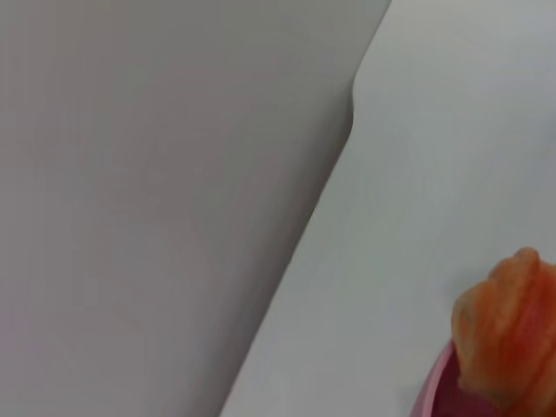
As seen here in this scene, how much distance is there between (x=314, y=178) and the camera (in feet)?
1.53

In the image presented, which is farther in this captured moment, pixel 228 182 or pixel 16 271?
pixel 228 182

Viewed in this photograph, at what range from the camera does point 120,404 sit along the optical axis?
1.243 ft

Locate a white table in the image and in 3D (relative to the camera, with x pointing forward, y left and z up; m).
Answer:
(417, 174), at (0.394, -0.108, 0.027)

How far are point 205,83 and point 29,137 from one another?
0.12 metres

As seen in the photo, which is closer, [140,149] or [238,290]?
[140,149]

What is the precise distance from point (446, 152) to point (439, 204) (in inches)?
1.59

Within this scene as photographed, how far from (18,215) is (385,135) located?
0.27m

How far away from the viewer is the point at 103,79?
316 millimetres

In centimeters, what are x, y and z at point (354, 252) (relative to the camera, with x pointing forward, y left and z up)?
(40.5, -6.3, -3.2)

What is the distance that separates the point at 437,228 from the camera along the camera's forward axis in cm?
36.9

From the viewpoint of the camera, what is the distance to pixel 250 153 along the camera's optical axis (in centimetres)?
40.8

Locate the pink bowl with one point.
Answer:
(432, 386)

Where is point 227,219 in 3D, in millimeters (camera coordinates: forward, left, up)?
(408, 35, -7)

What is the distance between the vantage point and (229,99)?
381mm

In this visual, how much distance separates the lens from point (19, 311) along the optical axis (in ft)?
1.02

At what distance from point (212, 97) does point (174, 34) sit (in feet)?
0.16

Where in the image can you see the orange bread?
(508,334)

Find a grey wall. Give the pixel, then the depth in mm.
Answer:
[148,200], 355 mm

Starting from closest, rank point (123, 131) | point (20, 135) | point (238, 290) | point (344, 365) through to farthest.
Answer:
point (20, 135) < point (123, 131) < point (344, 365) < point (238, 290)

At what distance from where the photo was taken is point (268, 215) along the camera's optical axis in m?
0.44
